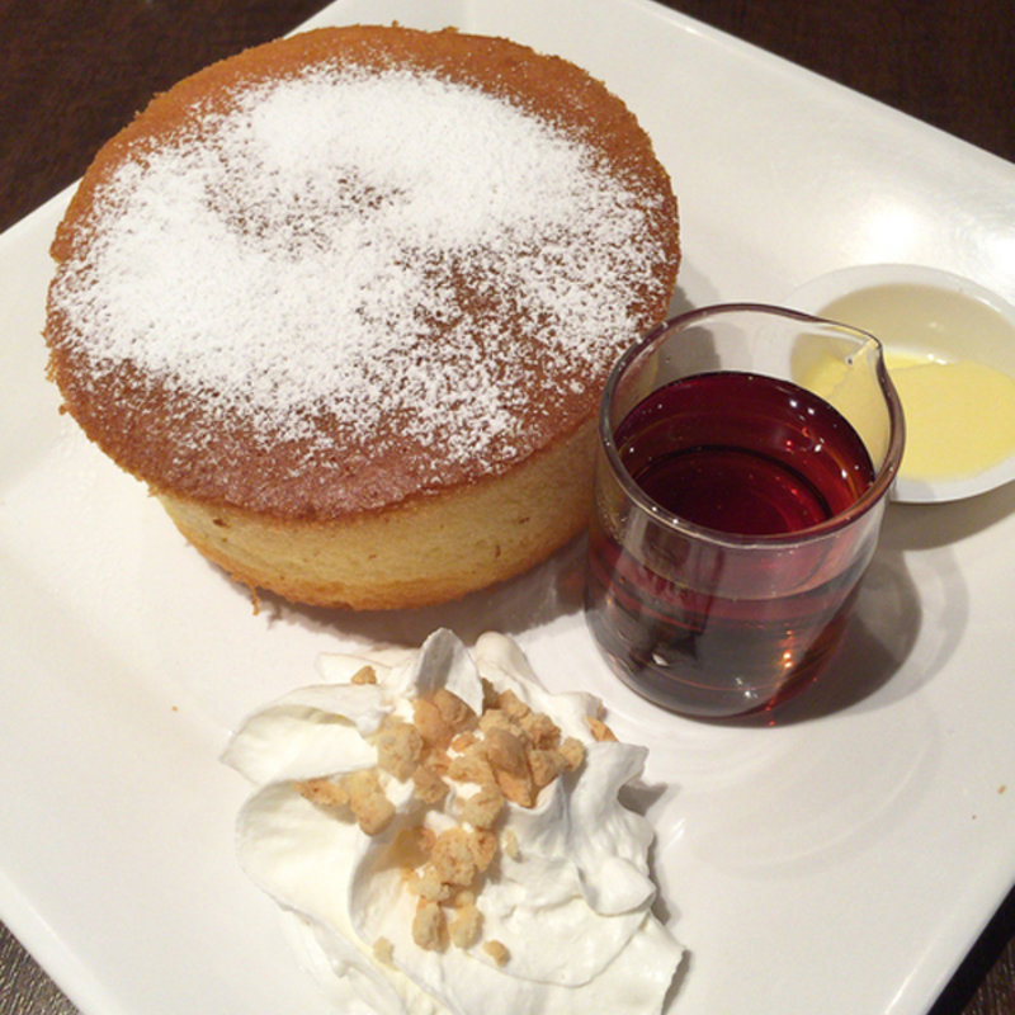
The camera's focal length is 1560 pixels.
Which object has the greater depth, the spot at pixel (367, 869) or the spot at pixel (561, 83)? -> the spot at pixel (561, 83)
Find the real distance, not the image one, between the spot at pixel (561, 83) and the thick round pancake @ (366, 306). -> 6.6 cm
Tell me how far into the scene the spot at pixel (712, 567) sits, measured from the camera. -> 23.8 cm
I'd like to know the distance between the spot at pixel (367, 869) and the spot at pixel (259, 741). -> 3.2 cm
